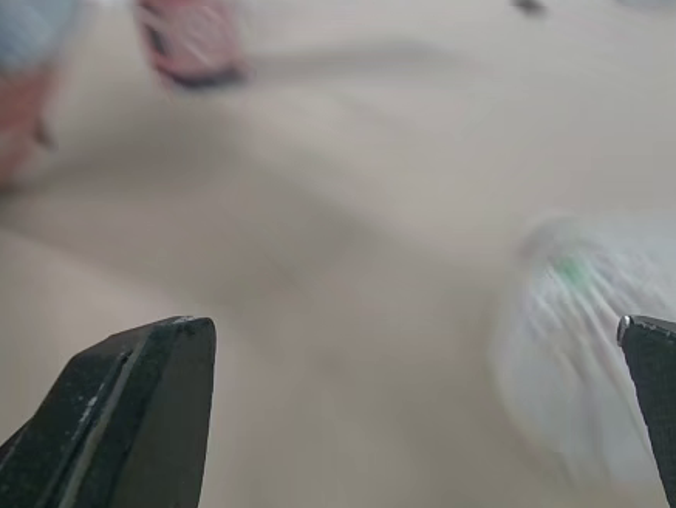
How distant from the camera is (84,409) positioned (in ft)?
0.214

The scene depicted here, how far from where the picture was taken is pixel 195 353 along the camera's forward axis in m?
0.089

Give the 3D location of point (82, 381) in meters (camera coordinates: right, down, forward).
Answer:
(-0.029, 0.015, 0.070)

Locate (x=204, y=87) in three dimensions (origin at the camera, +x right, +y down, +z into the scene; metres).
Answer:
(-0.086, -0.108, 0.401)

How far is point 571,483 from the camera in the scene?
5.21 inches

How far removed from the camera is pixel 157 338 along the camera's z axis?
0.260 ft

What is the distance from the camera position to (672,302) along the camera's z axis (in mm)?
182

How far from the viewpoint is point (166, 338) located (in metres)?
0.080

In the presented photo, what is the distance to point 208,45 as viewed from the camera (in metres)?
0.389

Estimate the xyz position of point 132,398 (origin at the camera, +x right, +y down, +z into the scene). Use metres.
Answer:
(-0.023, 0.016, 0.067)

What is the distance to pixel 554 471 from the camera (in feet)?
0.450

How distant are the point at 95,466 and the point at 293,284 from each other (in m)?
0.161

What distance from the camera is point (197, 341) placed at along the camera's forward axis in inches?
3.57
